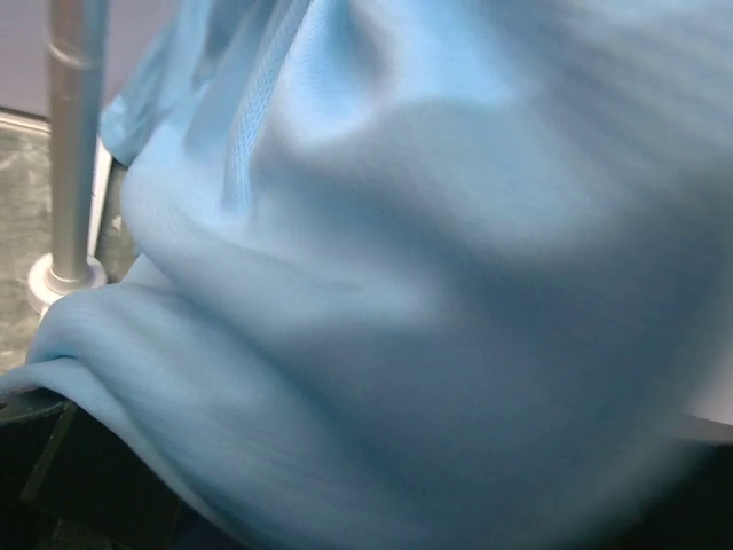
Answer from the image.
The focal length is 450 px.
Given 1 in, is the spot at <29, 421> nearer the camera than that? No
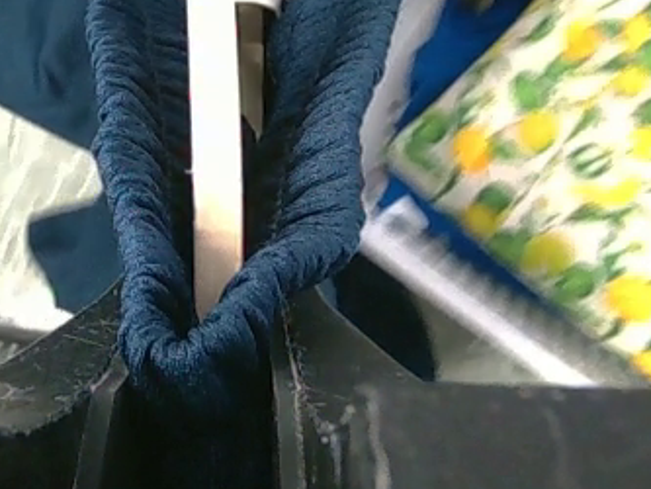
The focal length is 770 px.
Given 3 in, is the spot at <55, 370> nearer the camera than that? No
